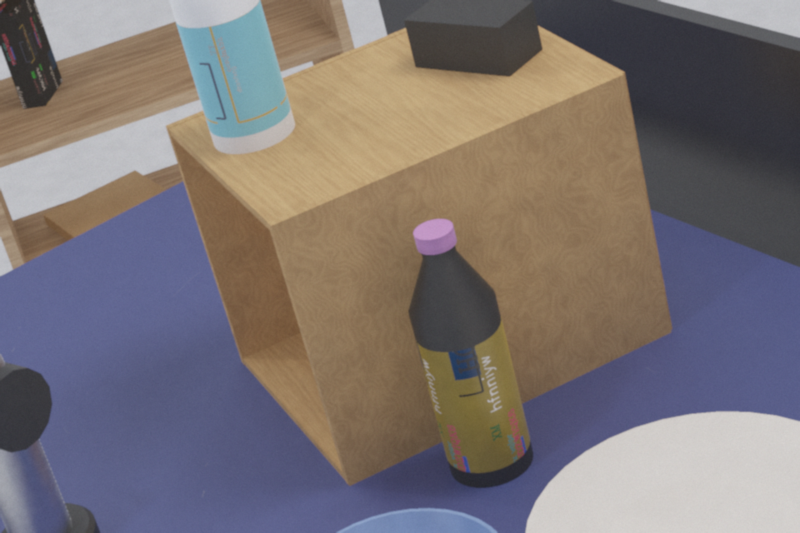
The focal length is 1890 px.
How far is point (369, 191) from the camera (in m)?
1.427
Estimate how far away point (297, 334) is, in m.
1.729
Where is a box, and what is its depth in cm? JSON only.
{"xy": [474, 36], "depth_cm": 153.1}
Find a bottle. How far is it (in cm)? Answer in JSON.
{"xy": [467, 364], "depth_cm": 141.9}
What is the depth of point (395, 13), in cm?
216.2
